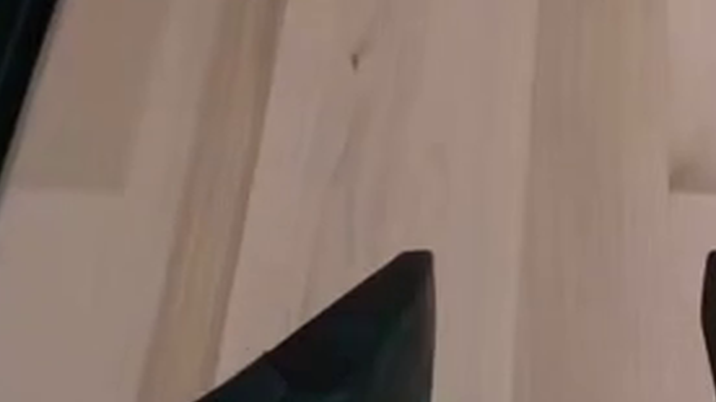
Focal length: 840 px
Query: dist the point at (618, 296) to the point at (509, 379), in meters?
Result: That's roughly 0.042m.
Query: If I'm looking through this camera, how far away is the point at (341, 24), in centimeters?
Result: 31.4cm or so.
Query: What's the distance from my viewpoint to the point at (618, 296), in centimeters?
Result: Roughly 25.6cm from the viewpoint.
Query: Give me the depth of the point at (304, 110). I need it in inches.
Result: 12.0in, roughly.
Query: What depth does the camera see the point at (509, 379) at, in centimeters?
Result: Somewhere near 25.6cm.
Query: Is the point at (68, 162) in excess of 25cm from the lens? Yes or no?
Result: Yes.
